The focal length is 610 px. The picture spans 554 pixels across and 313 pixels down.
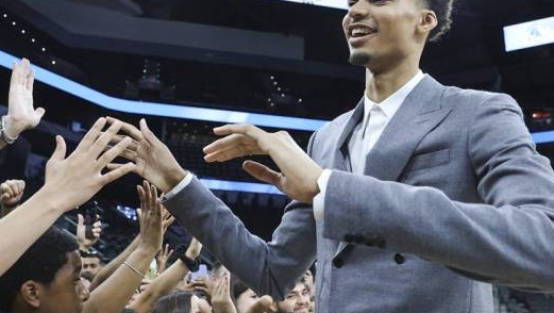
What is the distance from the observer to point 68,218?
13.8 metres

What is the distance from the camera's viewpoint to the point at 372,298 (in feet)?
4.56

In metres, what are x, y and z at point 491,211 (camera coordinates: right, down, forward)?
(0.36, 0.09, 1.07)

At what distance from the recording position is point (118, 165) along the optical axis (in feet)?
5.73

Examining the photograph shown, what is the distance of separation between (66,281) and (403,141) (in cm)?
146

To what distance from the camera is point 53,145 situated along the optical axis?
805 inches

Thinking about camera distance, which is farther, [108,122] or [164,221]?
[164,221]

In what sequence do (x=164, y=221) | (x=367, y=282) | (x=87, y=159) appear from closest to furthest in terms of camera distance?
1. (x=367, y=282)
2. (x=87, y=159)
3. (x=164, y=221)

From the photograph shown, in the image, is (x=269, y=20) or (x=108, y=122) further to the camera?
(x=269, y=20)

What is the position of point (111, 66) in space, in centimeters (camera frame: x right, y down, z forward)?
(-574, -312, 2077)

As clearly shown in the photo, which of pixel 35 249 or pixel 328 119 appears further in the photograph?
pixel 328 119

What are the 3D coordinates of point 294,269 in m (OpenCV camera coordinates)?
(0.04, 0.30, 1.63)

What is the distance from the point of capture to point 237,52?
20.7m

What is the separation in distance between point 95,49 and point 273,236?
18813 millimetres

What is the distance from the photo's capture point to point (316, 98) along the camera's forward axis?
22994 mm

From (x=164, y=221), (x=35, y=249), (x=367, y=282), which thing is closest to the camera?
(x=367, y=282)

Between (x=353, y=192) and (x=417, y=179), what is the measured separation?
0.42 m

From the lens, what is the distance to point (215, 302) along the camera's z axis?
9.63ft

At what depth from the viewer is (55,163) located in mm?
1714

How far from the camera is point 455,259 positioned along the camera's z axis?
3.45ft

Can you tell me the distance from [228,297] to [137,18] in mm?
19116

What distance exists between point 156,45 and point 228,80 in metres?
3.48

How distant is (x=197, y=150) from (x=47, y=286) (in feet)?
64.3
